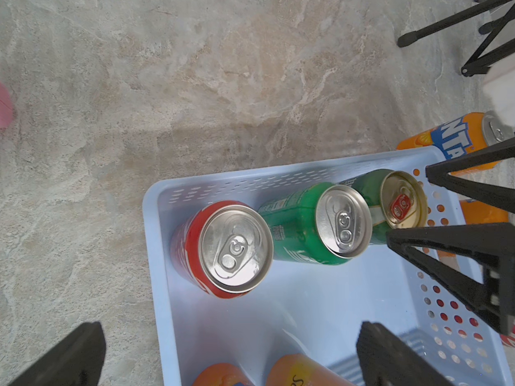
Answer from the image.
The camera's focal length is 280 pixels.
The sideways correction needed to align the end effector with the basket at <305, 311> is 0.081 metres to the right.
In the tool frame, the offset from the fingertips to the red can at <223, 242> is 0.006 metres to the left, 0.030 metres down and 0.080 metres forward.
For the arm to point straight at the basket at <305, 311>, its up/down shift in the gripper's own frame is 0.175 metres down.
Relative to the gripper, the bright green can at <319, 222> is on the right.
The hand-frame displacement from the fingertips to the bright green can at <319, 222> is 0.065 metres to the right, 0.035 metres down and 0.108 metres forward.
